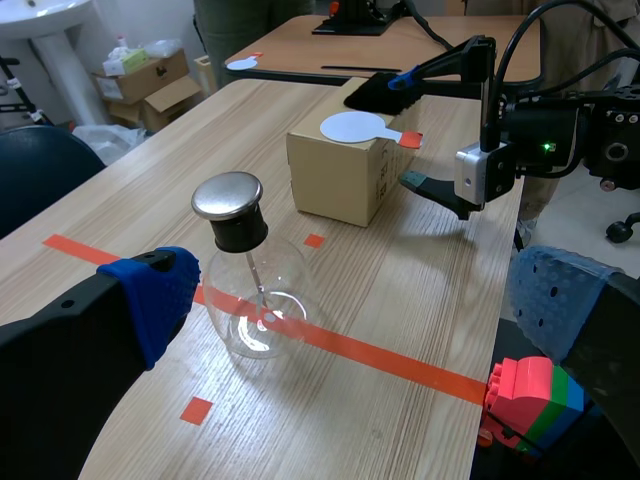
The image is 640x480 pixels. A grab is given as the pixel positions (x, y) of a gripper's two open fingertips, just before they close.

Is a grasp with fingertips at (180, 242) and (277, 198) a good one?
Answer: Yes

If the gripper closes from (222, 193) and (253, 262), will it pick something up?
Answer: Yes

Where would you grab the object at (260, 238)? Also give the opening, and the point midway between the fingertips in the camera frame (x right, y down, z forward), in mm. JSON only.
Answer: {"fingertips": [[196, 256], [282, 207]], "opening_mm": 74, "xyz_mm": [-59, -13, 286]}

